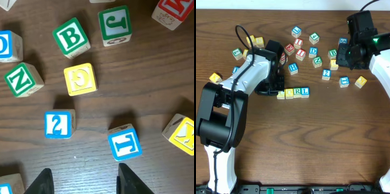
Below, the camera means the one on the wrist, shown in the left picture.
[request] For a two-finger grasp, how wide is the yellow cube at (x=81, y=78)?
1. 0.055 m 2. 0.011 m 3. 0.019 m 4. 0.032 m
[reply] 4
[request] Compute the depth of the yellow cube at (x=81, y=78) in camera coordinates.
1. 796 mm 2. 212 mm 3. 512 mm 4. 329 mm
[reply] 2
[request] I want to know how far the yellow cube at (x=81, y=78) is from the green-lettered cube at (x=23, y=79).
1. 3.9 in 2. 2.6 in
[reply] 2
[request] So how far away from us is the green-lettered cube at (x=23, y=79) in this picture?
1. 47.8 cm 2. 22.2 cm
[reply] 2
